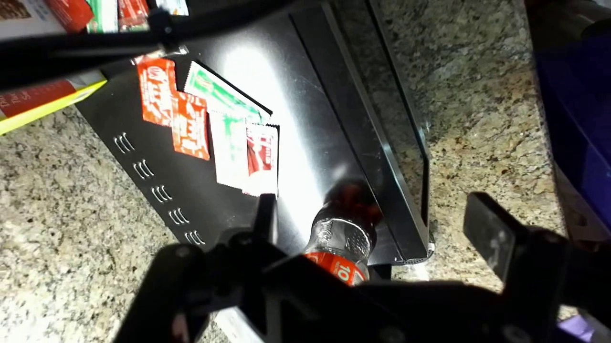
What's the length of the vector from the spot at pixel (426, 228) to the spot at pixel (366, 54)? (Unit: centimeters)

25.6

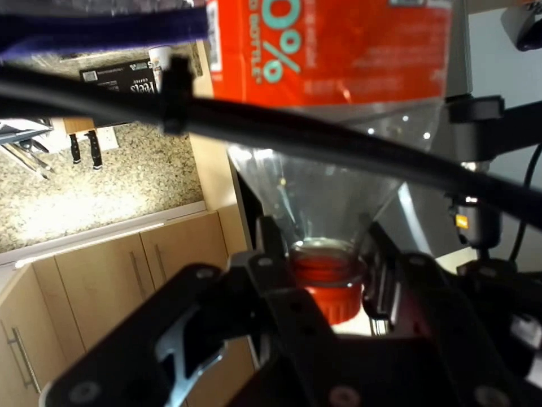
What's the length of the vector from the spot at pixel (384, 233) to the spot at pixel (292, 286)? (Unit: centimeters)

5.5

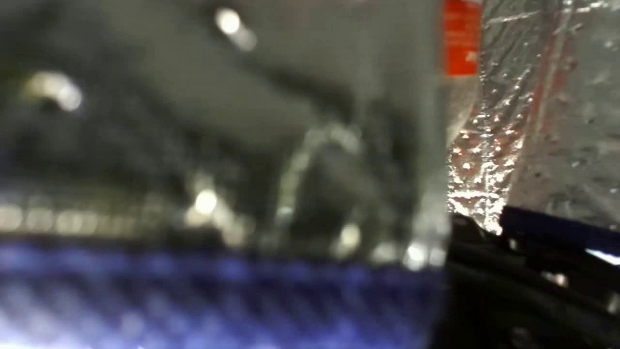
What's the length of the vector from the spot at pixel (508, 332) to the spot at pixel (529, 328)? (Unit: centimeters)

0.6

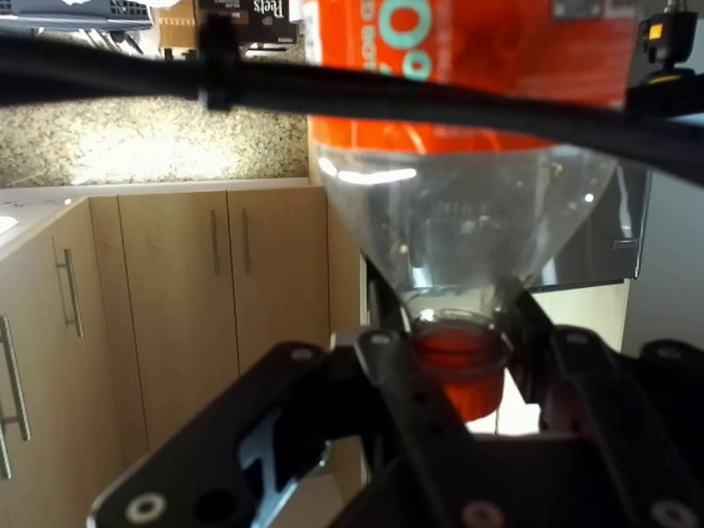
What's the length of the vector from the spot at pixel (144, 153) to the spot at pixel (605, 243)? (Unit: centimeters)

145.5

